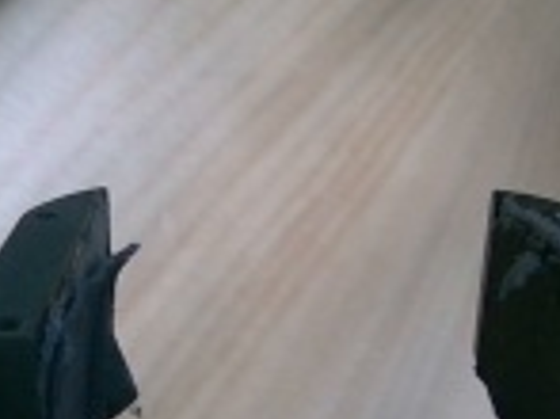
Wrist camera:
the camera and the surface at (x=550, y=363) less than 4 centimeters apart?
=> nope
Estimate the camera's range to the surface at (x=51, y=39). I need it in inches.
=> 7.2
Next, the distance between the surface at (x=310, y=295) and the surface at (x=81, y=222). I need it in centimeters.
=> 9.6
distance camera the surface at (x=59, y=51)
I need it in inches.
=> 7.2
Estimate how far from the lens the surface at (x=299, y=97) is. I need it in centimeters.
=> 20.3
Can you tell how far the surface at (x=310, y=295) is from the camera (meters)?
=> 0.183
